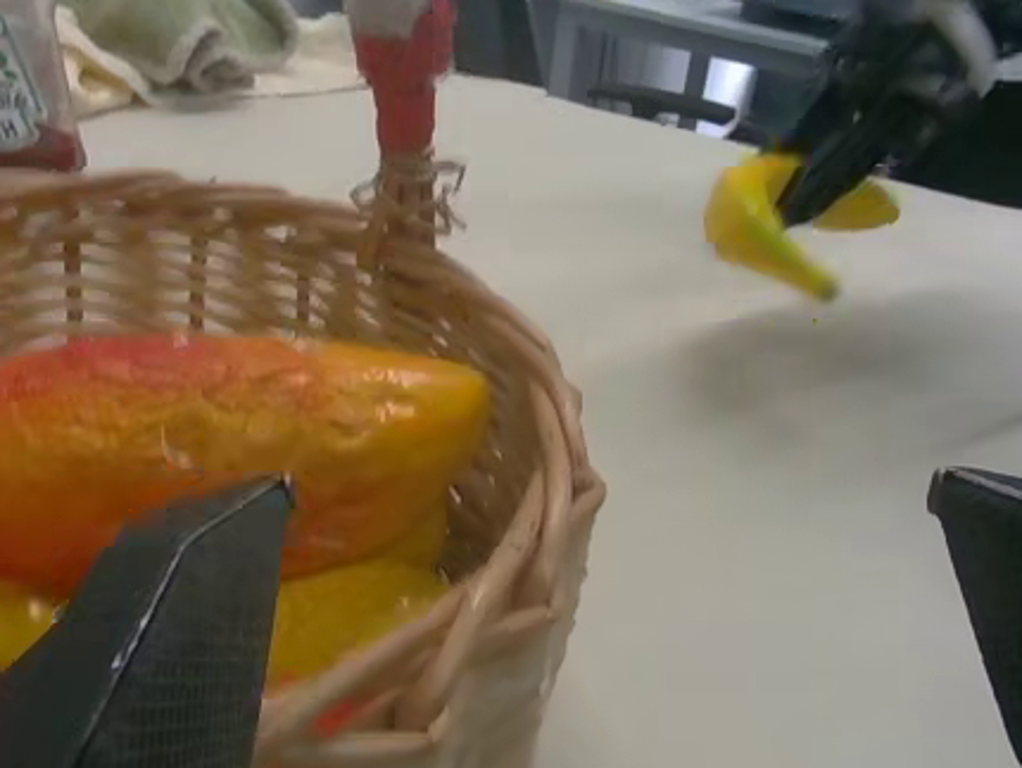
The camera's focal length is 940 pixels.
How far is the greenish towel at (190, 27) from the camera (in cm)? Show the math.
Actual span: about 16.0 cm
Opposite edges: (72, 11), (296, 43)
Apparent span = sqrt((296 - 72)^2 + (43 - 11)^2) = 226 px
Distance = focal length * actual span / apparent span = 940 * 16.0 / 226 = 66.5 cm
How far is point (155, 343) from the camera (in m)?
0.205
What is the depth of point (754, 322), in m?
0.465
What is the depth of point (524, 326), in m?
0.219
